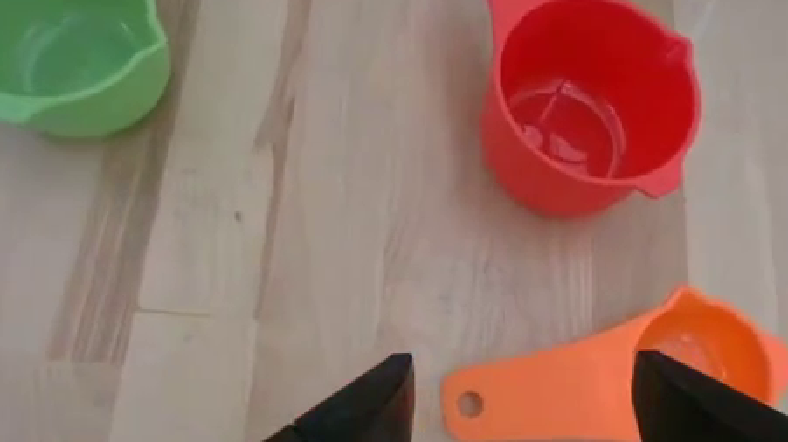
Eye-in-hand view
Prompt: Viewing this photo on a small screen that starts at the top and scrolls down, which of the orange cup at (598, 386) or the red cup at (586, 103) comes into view first?
Response: The red cup

Prompt: If I tell a helper to swap the green cup at (49, 39) with the red cup at (586, 103), in which direction would they carry the green cup at (49, 39) across the image, right or left?
Response: Right

Prompt: If you trim the photo inward from its left edge, which gets cut off first, the red cup at (586, 103) or the green cup at (49, 39)?
Response: The green cup

